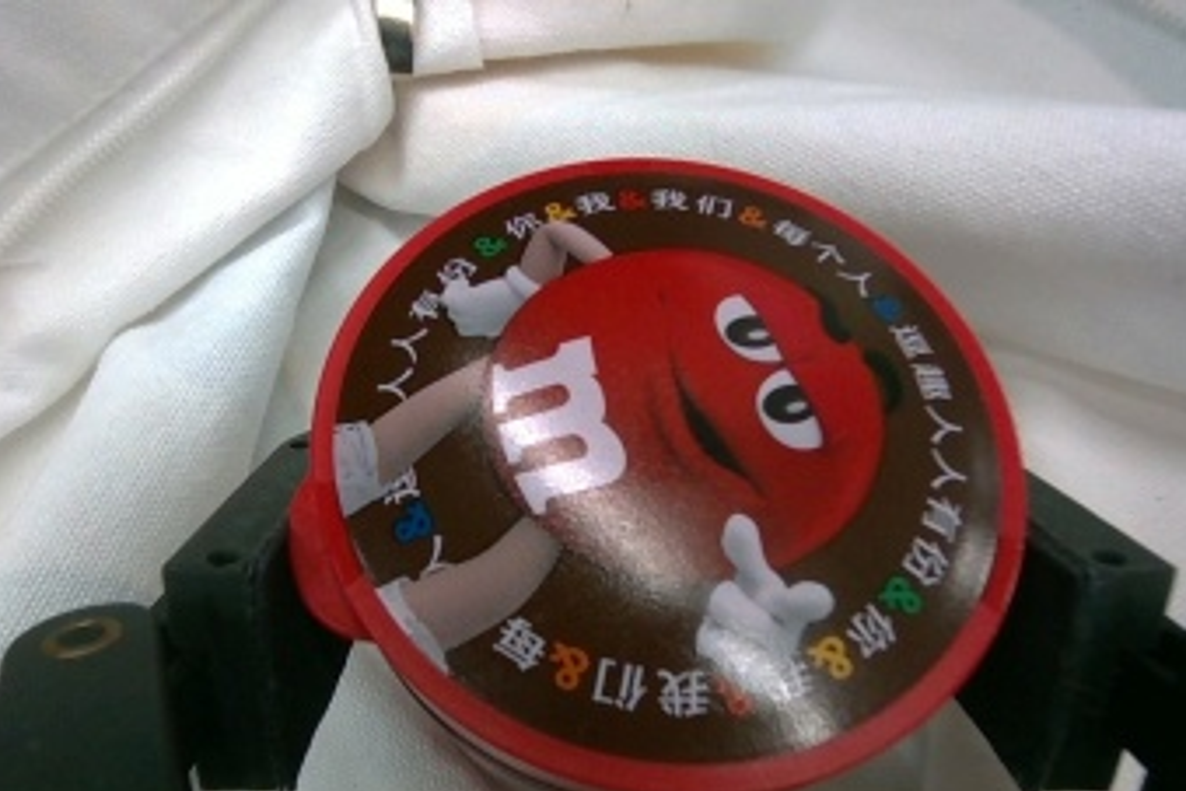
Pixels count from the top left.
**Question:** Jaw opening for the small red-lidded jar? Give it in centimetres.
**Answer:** 6.3 cm.

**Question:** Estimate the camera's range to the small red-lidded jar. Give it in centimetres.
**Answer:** 6.5 cm.

